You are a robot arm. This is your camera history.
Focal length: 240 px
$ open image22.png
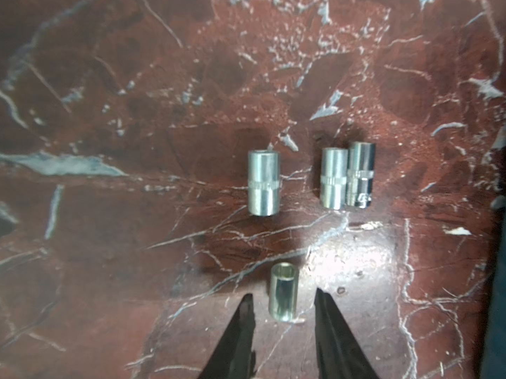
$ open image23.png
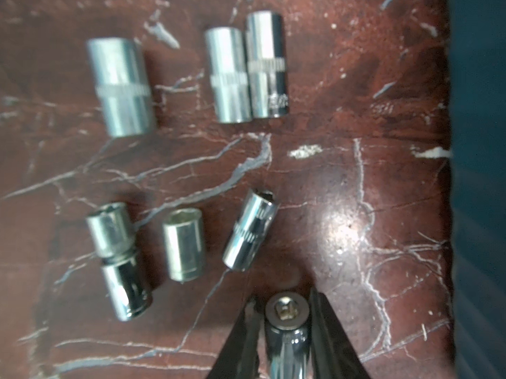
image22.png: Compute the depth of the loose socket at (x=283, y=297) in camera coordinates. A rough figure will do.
about 10cm
